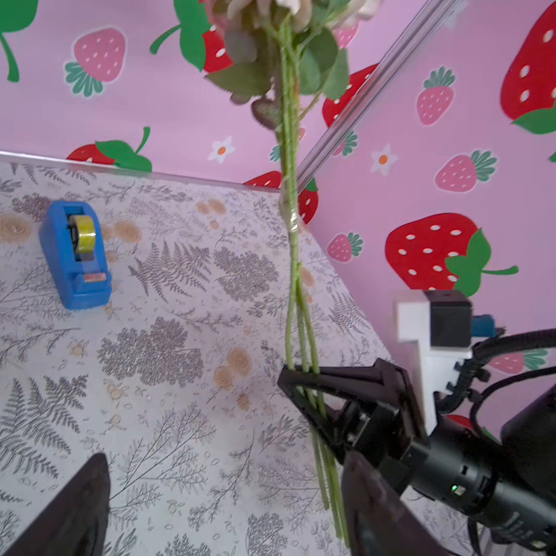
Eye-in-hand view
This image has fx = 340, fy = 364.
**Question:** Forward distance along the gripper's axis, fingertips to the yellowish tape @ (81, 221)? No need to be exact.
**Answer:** Looks like 30 cm.

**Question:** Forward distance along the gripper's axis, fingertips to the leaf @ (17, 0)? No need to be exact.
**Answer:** Looks like 36 cm.

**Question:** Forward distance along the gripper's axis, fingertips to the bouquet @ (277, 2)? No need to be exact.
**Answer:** Looks like 17 cm.

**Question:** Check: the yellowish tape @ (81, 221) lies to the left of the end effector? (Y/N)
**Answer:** Y

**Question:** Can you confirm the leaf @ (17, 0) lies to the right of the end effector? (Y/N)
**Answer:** N

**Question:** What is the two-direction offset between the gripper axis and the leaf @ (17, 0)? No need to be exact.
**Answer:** The gripper should go 21 cm left and 16 cm up.

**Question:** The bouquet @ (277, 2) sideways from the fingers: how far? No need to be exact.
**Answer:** From here, 3 cm right.

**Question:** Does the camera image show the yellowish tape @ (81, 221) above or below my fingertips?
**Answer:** In the camera image, the yellowish tape @ (81, 221) is above the fingertips.

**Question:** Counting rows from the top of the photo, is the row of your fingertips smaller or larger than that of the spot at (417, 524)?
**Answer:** The row number is smaller for the fingertips.

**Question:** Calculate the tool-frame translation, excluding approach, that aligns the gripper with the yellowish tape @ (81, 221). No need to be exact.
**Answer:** Go 17 cm left and 4 cm down.

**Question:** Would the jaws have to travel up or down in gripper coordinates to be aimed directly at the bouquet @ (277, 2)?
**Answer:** Move up.

